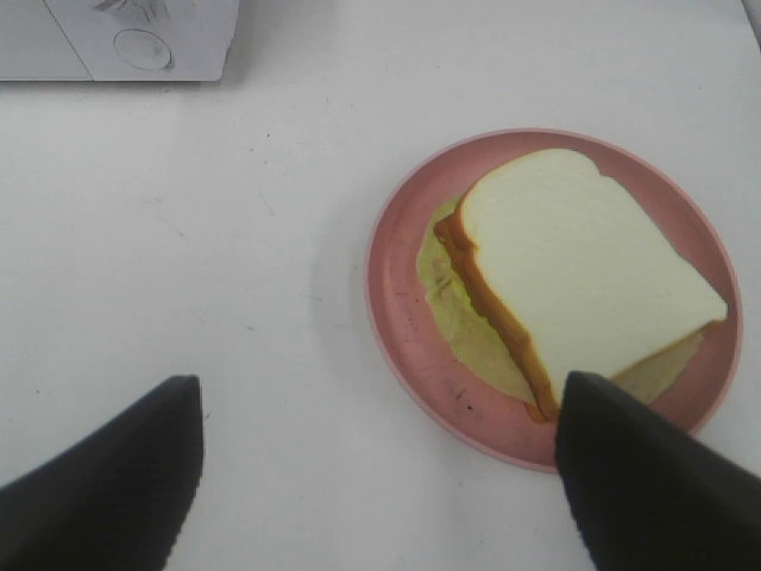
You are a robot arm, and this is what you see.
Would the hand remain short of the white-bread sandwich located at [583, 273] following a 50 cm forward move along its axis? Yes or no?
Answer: no
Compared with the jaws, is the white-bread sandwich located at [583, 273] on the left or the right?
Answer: right
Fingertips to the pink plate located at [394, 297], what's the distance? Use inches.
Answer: approx. 9.2 in
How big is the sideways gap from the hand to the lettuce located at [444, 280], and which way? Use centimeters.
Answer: right by 4.1 cm
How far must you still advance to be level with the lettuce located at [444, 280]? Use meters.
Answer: approx. 0.210 m
